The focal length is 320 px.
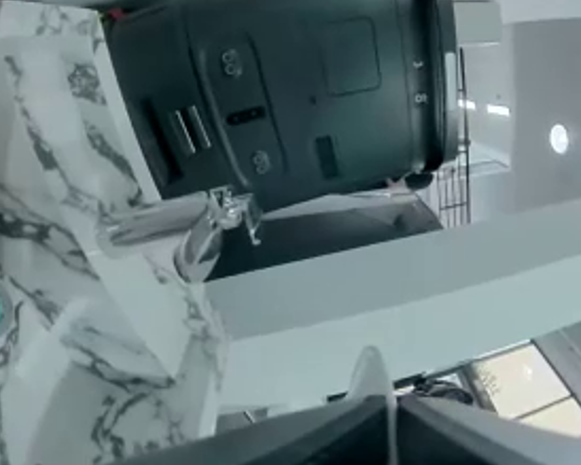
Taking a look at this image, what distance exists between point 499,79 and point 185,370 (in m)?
6.06

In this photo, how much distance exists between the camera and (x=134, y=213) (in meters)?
0.32

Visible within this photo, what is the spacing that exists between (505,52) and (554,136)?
1716 millimetres

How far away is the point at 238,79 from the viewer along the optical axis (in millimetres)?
660

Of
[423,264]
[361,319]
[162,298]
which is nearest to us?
[162,298]

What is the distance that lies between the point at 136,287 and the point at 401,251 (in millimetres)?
505

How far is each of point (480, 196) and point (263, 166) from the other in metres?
6.02

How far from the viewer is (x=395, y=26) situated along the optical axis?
0.59 meters

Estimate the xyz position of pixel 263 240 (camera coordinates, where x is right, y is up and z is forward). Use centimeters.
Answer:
(-9.1, -2.9, 112.3)

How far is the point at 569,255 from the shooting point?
17.91 inches

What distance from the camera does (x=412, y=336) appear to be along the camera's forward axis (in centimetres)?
54.1

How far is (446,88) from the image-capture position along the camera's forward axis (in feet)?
1.92

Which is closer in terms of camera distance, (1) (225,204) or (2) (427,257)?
(1) (225,204)

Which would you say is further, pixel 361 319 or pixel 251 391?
pixel 251 391

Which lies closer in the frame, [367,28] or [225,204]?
[225,204]

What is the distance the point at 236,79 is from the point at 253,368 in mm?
574

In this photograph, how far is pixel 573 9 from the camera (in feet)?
4.60

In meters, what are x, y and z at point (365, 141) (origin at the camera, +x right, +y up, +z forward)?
(0.168, 0.216, 0.721)

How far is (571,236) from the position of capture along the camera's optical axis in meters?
0.50

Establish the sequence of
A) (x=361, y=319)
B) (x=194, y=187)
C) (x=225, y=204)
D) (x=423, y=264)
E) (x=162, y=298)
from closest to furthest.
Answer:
(x=225, y=204)
(x=162, y=298)
(x=361, y=319)
(x=423, y=264)
(x=194, y=187)

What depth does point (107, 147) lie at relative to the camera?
13.12 inches

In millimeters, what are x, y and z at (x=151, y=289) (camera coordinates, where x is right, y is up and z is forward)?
(-167, -66, 388)

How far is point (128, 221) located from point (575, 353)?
22.051 feet
